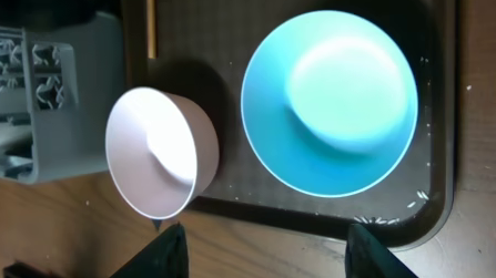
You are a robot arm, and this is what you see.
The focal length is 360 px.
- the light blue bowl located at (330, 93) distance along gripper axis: 18.2 cm
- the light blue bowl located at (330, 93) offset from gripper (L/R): 5.0 cm to the right
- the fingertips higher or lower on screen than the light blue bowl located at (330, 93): lower
